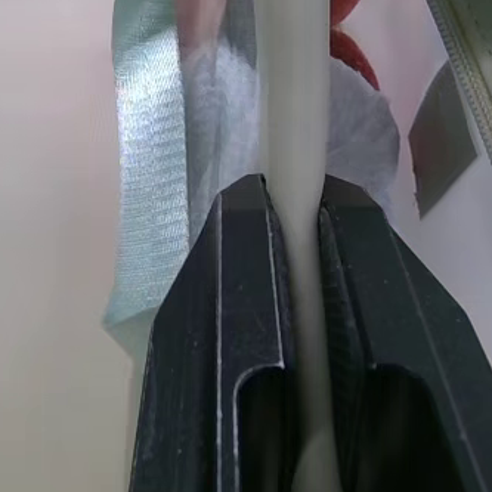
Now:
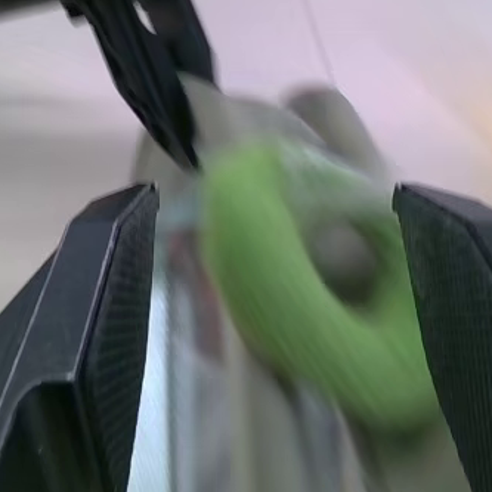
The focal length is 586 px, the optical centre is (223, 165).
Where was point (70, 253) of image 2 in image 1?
on the gripper
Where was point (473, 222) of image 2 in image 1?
on the gripper
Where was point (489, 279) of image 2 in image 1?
on the gripper
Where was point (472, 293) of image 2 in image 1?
on the gripper
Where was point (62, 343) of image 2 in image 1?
on the gripper
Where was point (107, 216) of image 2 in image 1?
on the gripper
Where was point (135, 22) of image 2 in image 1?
out of view
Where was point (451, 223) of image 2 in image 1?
on the gripper
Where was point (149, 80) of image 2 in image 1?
out of view
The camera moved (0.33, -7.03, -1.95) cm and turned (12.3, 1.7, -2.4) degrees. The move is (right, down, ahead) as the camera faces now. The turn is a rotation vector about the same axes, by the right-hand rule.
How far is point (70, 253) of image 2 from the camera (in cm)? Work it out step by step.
Same point in image 1: it moves with the camera, so can't triangulate
Depth by eye ≈ 7.1 cm
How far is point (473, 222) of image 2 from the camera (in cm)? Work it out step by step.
Same point in image 1: it moves with the camera, so can't triangulate
Depth by eye ≈ 7.7 cm
